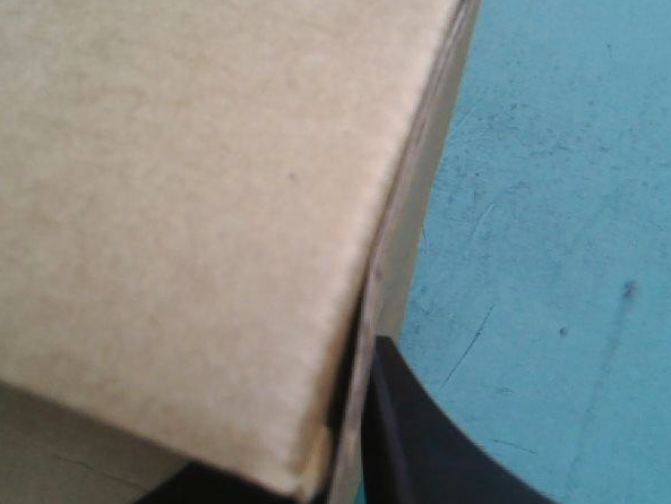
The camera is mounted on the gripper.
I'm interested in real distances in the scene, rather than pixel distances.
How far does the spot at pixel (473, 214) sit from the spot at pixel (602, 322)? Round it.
3in
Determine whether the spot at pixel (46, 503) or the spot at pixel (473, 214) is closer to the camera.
The spot at pixel (46, 503)
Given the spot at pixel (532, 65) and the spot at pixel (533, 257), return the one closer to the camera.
The spot at pixel (533, 257)
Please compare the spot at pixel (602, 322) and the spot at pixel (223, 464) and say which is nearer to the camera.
The spot at pixel (223, 464)
